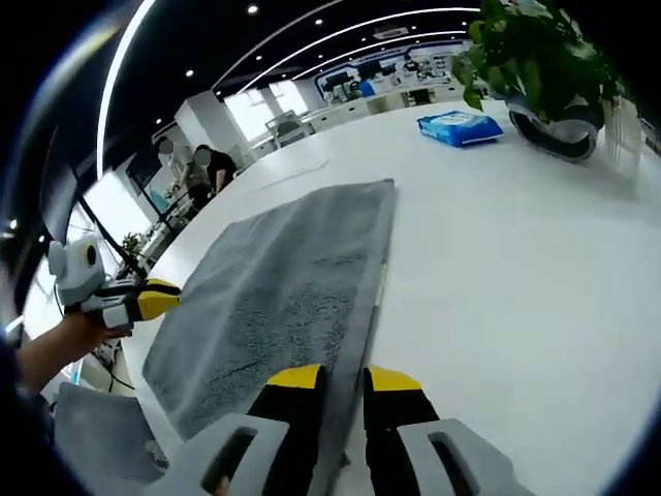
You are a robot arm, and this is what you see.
If you stretched a string from the spot at [260, 112] straight to the spot at [270, 177], how long would it be? Round it.
Answer: ~538cm
Calculate the distance from the spot at [239, 304] to the spot at [208, 292]. Round it.
Answer: ~10cm
Does the spot at [270, 125] lie farther from the camera than the spot at [208, 292]? Reply YES or NO.
Answer: YES
Please estimate how far the spot at [449, 339] lies from the spot at [270, 125]. Round it.
Answer: ~316cm
